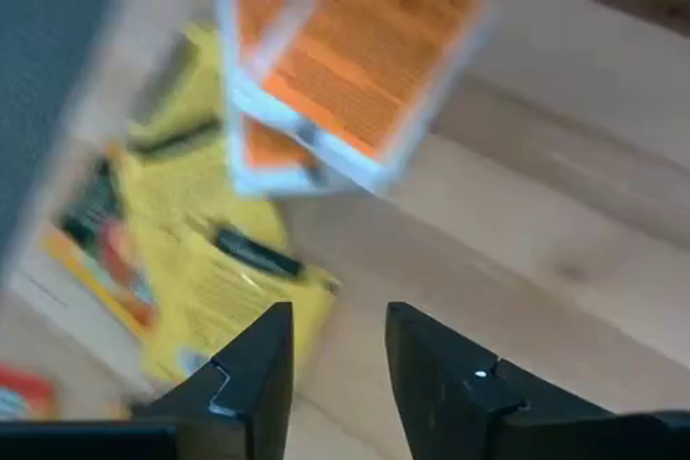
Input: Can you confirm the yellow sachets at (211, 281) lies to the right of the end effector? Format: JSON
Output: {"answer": false}
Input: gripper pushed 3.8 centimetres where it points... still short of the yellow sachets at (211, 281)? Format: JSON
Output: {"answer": true}
